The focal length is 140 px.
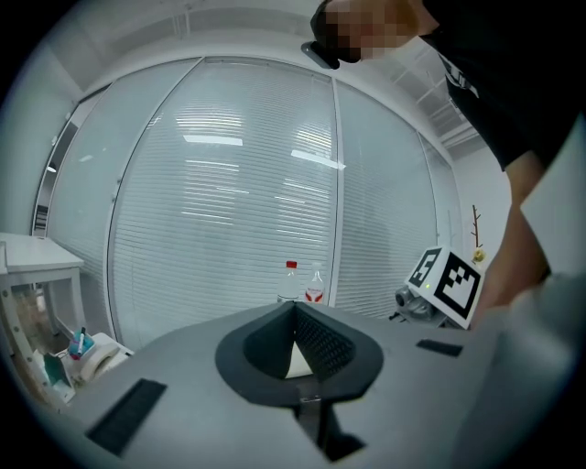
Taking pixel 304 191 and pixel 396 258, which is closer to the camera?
pixel 304 191

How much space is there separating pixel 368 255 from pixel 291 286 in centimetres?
52.5

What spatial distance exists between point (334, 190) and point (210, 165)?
0.61 meters

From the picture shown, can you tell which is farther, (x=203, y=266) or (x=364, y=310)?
(x=364, y=310)

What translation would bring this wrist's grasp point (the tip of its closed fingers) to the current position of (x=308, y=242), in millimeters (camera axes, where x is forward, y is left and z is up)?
(512, -59, 17)

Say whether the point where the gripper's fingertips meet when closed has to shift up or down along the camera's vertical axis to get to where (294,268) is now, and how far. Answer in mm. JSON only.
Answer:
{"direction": "down", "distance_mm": 49}

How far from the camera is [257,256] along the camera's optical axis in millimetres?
565

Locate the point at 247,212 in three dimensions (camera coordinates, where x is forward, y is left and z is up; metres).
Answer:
(0.567, 0.194, 0.095)

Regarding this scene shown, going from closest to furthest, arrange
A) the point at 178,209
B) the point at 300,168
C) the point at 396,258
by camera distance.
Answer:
1. the point at 178,209
2. the point at 300,168
3. the point at 396,258

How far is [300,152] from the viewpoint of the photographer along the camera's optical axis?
25.54 inches

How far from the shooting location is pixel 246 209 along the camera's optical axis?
22.33 inches

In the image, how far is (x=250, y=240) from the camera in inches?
22.15

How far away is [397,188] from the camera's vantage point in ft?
2.65

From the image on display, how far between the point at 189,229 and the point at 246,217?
0.833 feet

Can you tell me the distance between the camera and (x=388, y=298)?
728 mm

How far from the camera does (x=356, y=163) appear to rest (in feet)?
2.39

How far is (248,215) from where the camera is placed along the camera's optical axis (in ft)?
1.86

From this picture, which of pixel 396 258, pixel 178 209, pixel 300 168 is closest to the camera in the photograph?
pixel 178 209

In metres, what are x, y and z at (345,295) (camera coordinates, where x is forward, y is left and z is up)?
(0.649, -0.268, -0.313)

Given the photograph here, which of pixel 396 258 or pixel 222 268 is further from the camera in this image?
pixel 396 258

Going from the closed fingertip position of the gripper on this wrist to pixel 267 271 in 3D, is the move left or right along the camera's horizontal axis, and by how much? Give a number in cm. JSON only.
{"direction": "left", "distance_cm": 11.6}

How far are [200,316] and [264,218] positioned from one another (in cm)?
51.8

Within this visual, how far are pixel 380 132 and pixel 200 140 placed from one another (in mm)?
1226

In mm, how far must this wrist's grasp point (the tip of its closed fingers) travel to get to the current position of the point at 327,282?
558

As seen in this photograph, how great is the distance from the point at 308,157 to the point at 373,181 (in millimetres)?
431

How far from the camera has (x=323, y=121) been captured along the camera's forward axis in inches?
27.72

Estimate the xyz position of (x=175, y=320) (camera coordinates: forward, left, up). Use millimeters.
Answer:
(448, 530, -387)
